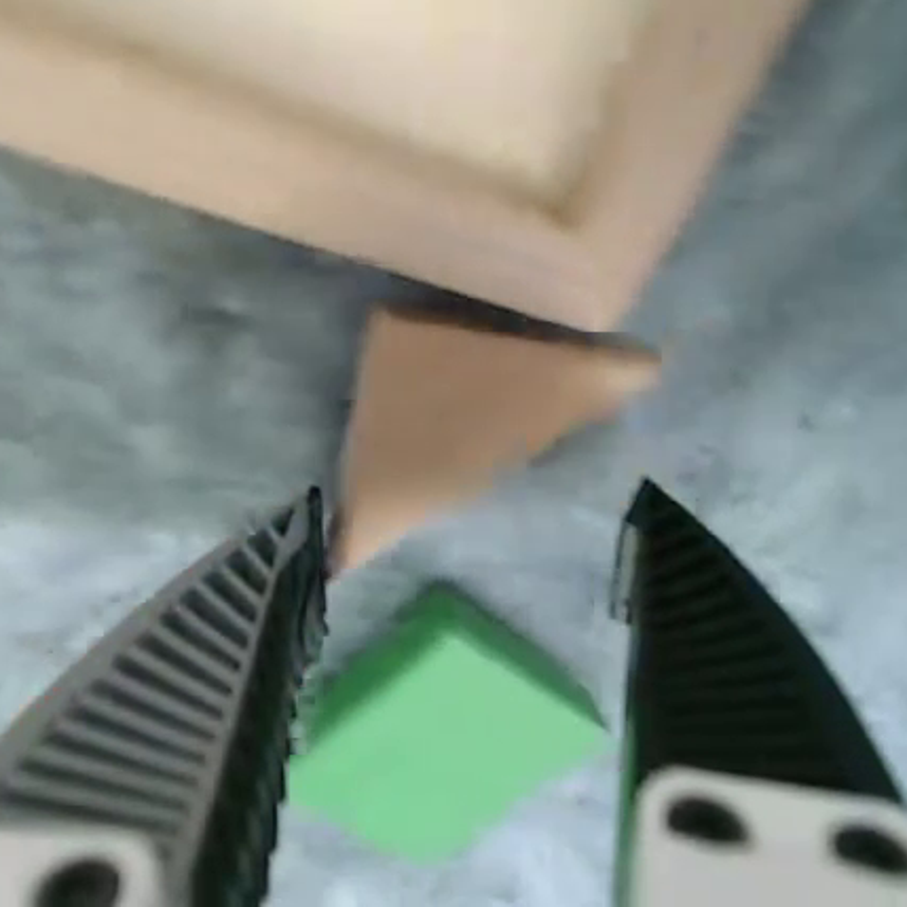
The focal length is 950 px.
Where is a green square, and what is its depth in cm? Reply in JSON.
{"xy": [438, 728], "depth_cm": 13.6}
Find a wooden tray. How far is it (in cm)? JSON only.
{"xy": [381, 83], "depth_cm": 10.5}
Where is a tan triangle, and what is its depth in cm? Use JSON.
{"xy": [468, 411], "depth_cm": 11.8}
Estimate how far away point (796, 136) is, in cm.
11.7
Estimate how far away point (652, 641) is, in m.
0.10
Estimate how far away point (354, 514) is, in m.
0.12
